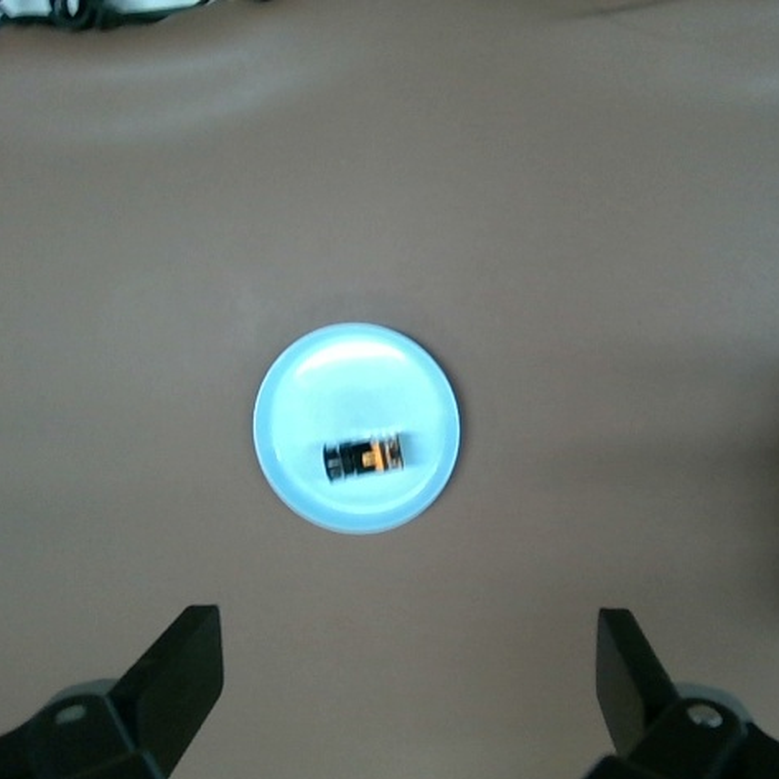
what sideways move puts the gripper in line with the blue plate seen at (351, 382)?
left: 7.8 cm

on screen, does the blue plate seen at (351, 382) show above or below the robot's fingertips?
above

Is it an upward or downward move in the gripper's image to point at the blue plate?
up

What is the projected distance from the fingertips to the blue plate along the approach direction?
about 41.3 cm

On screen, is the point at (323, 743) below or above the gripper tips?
below

